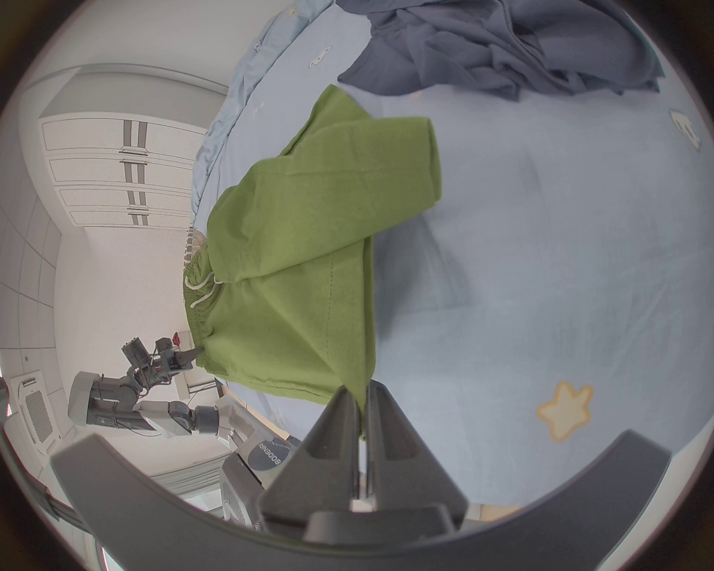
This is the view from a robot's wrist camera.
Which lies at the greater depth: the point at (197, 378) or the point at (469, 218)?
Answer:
the point at (197, 378)
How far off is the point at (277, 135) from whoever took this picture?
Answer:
24.2 cm
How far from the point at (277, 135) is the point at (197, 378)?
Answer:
399.5 cm
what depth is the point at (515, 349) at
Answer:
8.0 cm
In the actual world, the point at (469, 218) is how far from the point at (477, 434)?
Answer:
13.2 cm
